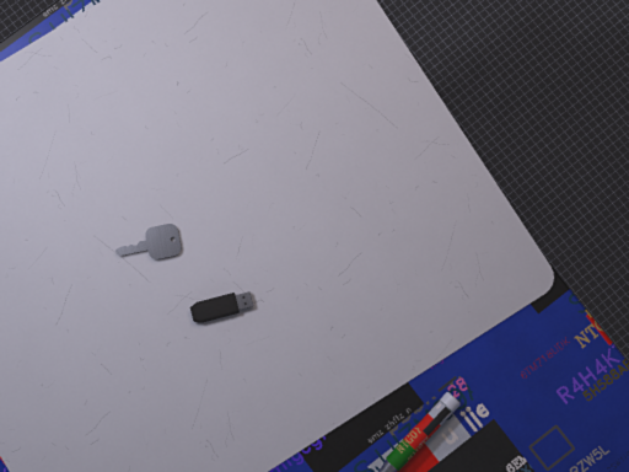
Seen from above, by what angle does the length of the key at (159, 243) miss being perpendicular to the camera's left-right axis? ~76°
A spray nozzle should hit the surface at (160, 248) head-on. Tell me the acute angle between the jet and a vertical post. ~0°
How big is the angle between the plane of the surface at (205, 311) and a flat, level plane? ~1°
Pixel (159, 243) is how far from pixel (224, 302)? ~7.1 centimetres
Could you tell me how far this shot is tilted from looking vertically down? ~6°
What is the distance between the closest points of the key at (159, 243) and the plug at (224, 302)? ~4.1 centimetres
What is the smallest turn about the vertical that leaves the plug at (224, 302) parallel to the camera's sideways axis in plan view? ~15°
